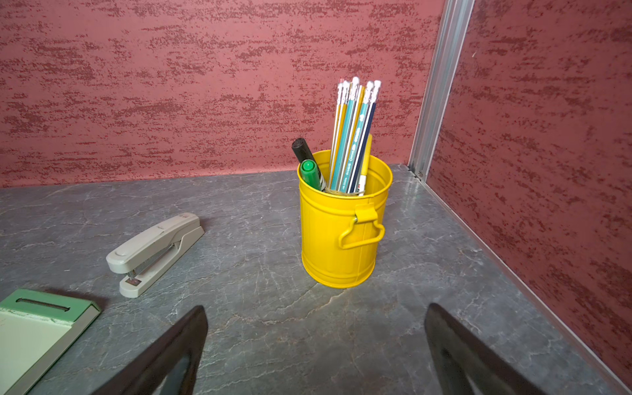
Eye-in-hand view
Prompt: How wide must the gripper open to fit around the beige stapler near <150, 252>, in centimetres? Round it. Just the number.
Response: 5

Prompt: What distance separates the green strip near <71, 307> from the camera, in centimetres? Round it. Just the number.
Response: 21

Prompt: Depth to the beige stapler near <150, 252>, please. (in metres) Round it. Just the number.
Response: 0.24

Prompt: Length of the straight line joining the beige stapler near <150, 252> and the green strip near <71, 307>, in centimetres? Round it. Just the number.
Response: 8

